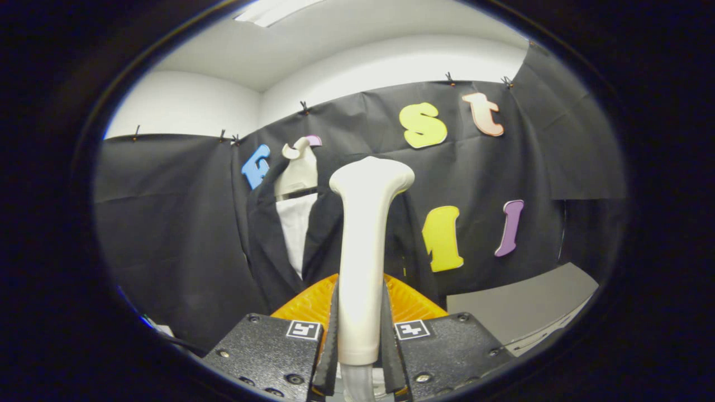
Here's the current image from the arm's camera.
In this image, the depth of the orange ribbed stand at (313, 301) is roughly 9 cm.
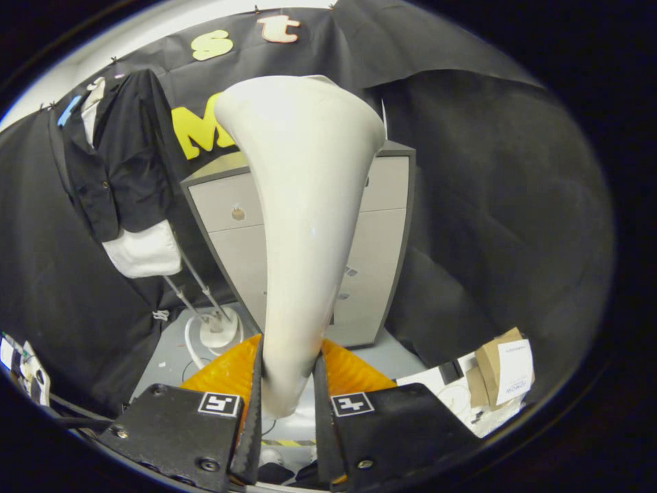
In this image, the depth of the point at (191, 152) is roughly 74 cm.
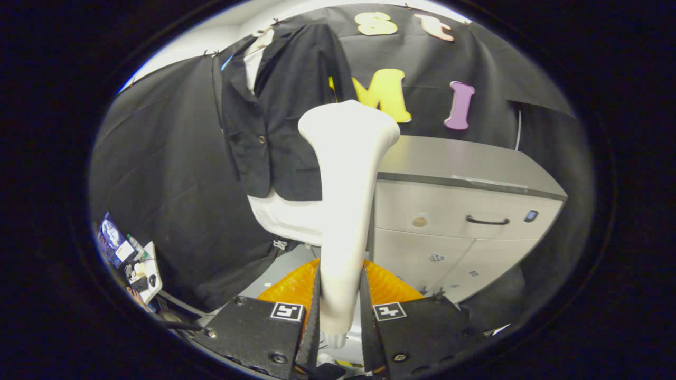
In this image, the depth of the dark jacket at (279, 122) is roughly 33 cm.
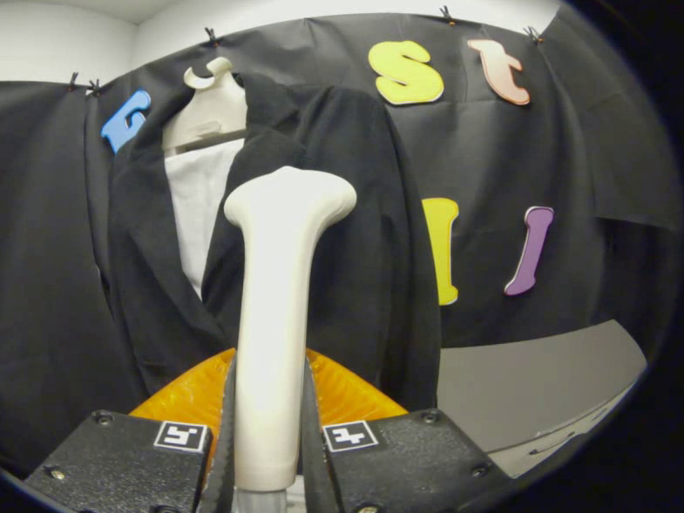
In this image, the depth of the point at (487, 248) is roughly 67 cm.
